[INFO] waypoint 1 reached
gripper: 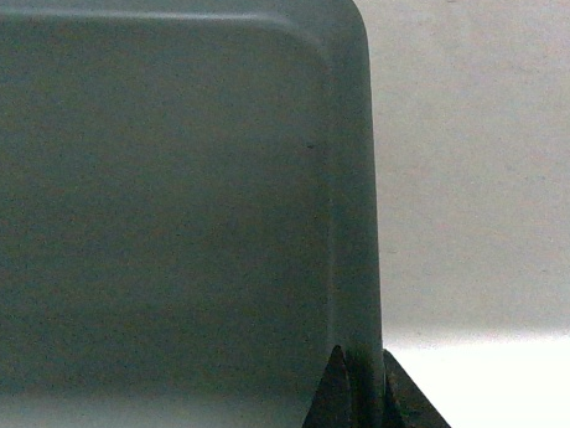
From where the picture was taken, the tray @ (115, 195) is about 12.8 centimeters away.
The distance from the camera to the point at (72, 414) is 9.8 centimeters.
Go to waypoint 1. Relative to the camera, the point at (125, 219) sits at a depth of 12.4 centimeters.
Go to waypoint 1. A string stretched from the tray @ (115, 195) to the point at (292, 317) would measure 5.6 centimeters.
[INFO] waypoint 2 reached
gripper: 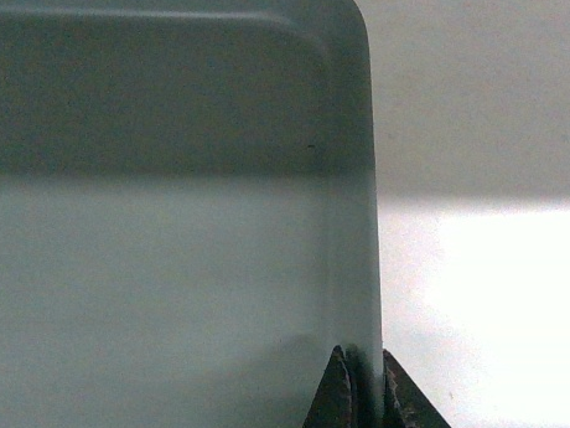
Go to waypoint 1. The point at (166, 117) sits 14.2 centimeters from the camera.
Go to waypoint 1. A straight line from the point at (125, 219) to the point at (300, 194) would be 4.4 centimeters long.
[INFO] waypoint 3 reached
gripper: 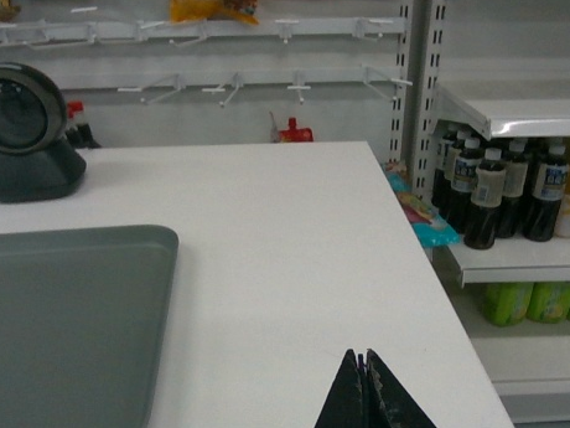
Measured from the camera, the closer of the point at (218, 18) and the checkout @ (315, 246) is the checkout @ (315, 246).
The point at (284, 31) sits 111.1 centimeters from the camera.
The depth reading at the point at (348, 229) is 48.8 centimeters.
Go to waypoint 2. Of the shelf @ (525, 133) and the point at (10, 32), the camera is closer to the point at (10, 32).
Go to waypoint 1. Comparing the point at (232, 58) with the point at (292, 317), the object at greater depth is the point at (232, 58).
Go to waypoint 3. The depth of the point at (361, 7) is 111.1 centimeters.
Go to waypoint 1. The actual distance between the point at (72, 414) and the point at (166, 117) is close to 8.1 centimeters.
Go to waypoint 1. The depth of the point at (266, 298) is 11.1 centimeters.
